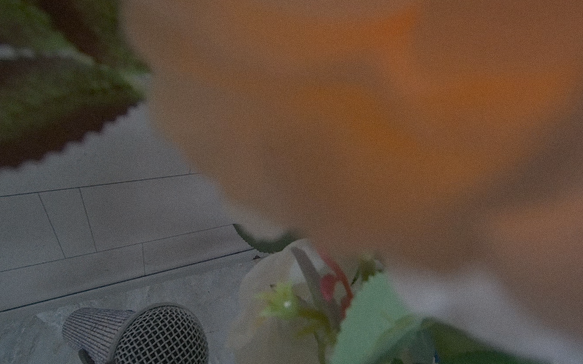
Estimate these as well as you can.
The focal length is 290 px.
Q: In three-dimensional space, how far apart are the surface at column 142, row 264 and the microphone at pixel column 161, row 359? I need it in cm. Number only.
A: 34.7
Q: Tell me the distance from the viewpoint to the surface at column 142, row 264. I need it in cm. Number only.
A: 43.3
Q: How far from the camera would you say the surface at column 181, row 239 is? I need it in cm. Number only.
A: 44.2
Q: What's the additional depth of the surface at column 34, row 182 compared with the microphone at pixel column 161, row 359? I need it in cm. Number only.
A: 13.8
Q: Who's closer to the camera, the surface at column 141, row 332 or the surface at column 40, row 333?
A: surface at column 141, row 332
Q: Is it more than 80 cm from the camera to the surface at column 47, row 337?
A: No.
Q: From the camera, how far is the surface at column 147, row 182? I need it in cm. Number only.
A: 34.1
